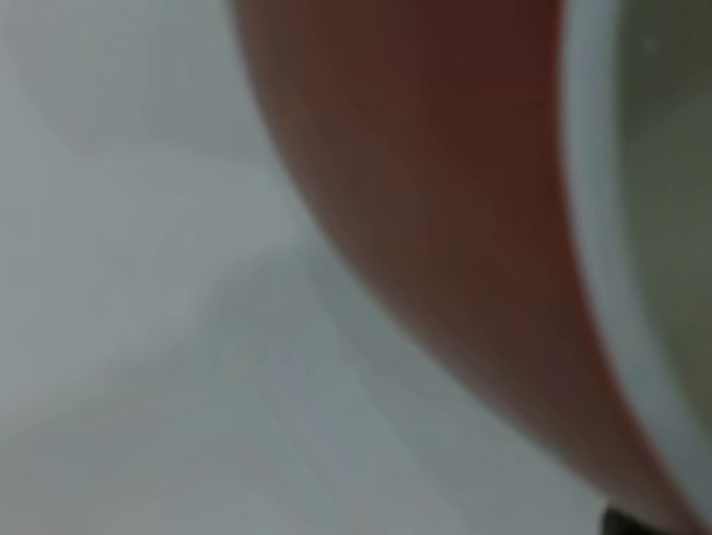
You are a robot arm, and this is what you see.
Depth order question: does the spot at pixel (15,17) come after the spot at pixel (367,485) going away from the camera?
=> No
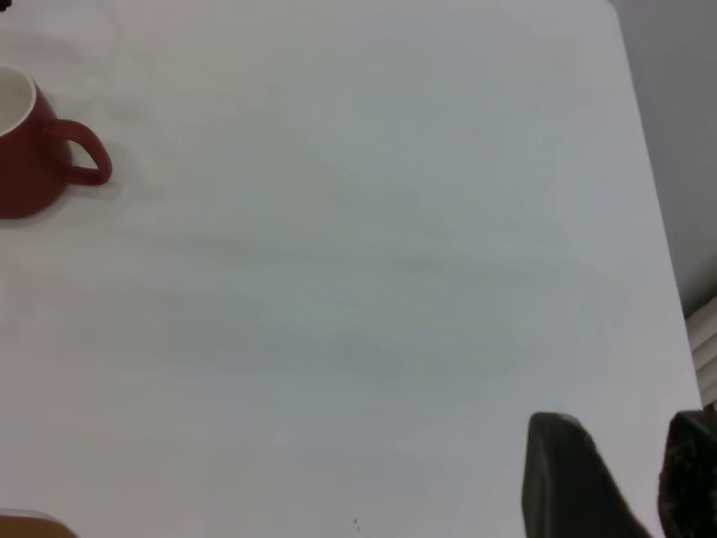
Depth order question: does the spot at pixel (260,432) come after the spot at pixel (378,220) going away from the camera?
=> No
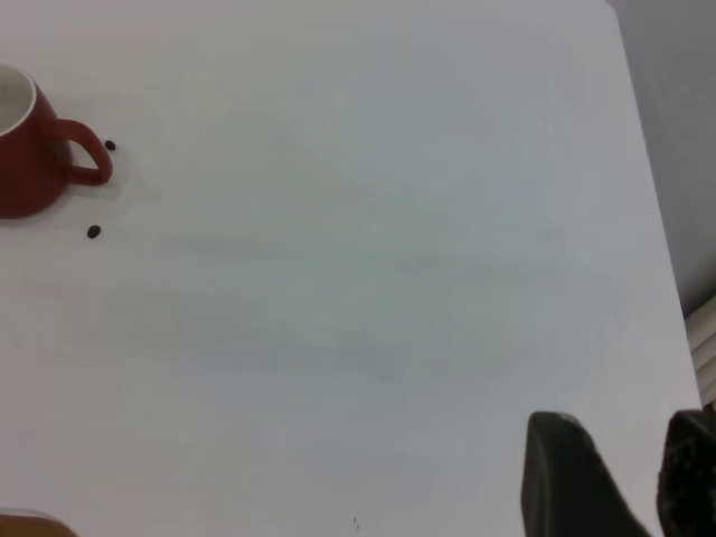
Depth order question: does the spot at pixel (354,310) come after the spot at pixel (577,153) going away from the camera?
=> No
